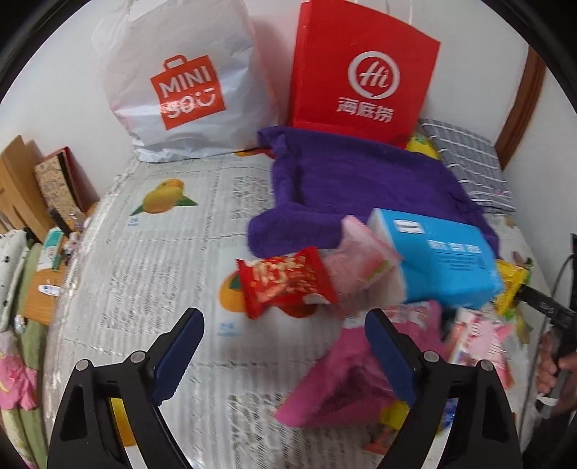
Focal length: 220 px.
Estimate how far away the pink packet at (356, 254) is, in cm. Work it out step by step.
True span: about 4.8 cm
Edge pixels: (331, 280), (376, 235)
Apparent span = sqrt((376 - 331)^2 + (280 - 235)^2) = 64 px
Depth = focal length * true span / apparent span = 220 * 4.8 / 64 = 16.5 cm
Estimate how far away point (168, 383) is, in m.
0.07
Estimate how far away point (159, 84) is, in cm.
19.6
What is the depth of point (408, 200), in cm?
28.8
